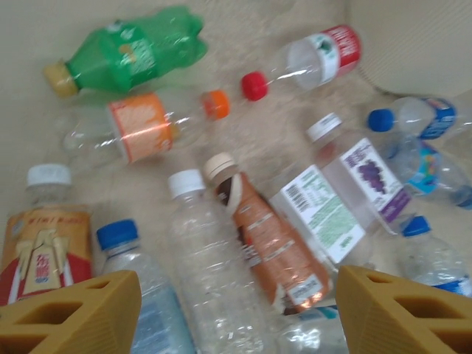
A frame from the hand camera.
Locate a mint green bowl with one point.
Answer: There isn't a mint green bowl in this view.
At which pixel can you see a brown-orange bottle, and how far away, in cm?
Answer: column 269, row 243, 25.6 cm
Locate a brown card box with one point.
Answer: This image doesn't seem to have a brown card box in it.
